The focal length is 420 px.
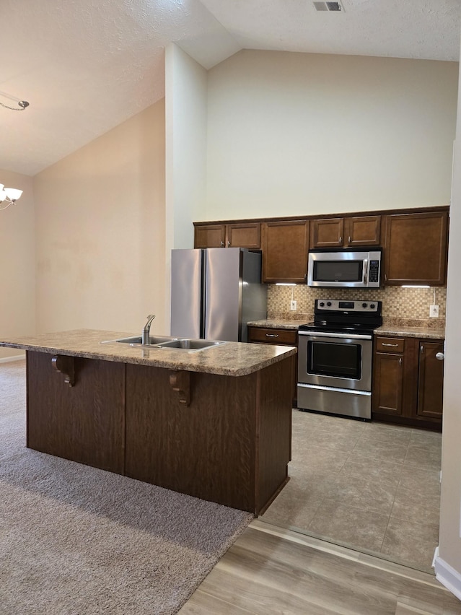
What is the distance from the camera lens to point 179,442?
2663mm

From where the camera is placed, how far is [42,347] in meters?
2.75

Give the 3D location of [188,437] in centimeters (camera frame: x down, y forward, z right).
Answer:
(82, 264, -27)

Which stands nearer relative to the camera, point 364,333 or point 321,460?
point 321,460

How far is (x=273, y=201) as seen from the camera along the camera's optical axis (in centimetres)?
524

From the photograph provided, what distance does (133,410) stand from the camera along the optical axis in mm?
2841

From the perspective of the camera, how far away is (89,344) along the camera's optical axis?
2880 millimetres

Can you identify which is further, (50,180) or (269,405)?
(50,180)

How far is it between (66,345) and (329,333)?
101 inches

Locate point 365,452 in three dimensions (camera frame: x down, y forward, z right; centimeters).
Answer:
(119, 340, 110)

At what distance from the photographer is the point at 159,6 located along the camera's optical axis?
418 cm

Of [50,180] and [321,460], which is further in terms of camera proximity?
[50,180]

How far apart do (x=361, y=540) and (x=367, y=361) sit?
207 centimetres

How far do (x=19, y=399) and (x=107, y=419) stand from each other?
2.43 metres

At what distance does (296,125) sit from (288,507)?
428cm

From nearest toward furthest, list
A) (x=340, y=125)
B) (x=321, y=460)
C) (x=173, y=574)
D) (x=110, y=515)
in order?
(x=173, y=574) < (x=110, y=515) < (x=321, y=460) < (x=340, y=125)

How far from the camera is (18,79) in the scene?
4.65 m

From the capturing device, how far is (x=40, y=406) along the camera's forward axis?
331cm

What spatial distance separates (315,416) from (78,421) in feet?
7.85

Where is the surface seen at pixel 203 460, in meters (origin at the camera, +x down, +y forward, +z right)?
(0.95, 2.59, -0.17)

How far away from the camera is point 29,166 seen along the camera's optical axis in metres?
6.74

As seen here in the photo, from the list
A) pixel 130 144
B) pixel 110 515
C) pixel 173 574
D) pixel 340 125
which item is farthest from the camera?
pixel 130 144

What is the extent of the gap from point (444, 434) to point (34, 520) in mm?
2247
